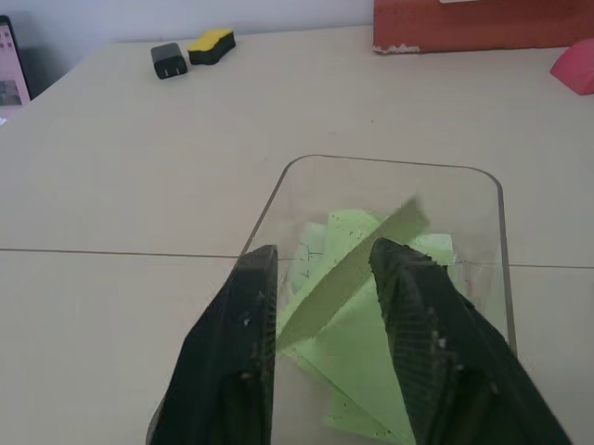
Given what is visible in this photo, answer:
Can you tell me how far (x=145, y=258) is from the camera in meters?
0.23

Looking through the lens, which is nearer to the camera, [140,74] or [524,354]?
[524,354]

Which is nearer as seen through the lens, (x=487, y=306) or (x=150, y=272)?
(x=487, y=306)

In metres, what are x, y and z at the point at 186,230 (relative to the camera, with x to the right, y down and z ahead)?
(-0.074, 0.004, 0.245)

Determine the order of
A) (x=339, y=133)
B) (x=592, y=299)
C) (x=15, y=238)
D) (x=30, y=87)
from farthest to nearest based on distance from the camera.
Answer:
(x=30, y=87), (x=339, y=133), (x=15, y=238), (x=592, y=299)

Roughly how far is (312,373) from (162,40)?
1.888ft

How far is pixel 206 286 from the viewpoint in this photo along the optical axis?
8.24 inches

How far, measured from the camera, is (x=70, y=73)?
0.50 meters

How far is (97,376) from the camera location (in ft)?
0.57

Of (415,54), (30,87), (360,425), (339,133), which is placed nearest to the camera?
(360,425)

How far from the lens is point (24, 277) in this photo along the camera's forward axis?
229 mm

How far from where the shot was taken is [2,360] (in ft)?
0.61

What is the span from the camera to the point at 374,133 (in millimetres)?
309

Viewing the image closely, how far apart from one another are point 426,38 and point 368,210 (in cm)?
29.0

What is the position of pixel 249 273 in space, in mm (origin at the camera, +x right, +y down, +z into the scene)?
(-10, 10, 79)

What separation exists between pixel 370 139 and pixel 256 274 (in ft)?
0.82

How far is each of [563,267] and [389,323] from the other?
6.49 inches

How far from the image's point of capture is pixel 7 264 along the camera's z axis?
23.9 cm

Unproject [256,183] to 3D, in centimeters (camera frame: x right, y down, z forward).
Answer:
(-3.0, -3.1, 27.3)

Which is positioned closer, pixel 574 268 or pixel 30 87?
pixel 574 268

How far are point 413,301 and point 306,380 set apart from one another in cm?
10.5

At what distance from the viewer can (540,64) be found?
1.237 ft

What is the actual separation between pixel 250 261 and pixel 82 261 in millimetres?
198
